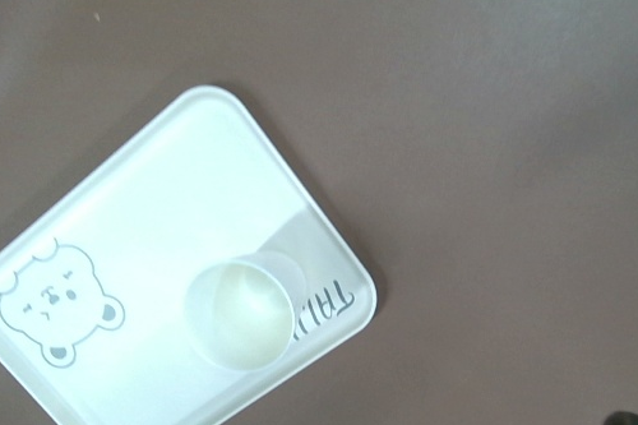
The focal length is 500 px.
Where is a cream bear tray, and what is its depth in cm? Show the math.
Location: (77, 306)
Edge pixels: (81, 183), (246, 403)
Apparent size = sqrt((246 - 81)**2 + (403 - 183)**2) = 275 px
Physical size ~ 22.3 cm
Depth = focal length * physical size / apparent size = 500 * 22.3 / 275 = 40.5 cm
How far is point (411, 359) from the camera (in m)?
0.407
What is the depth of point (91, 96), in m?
0.376
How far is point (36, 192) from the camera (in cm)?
39.8
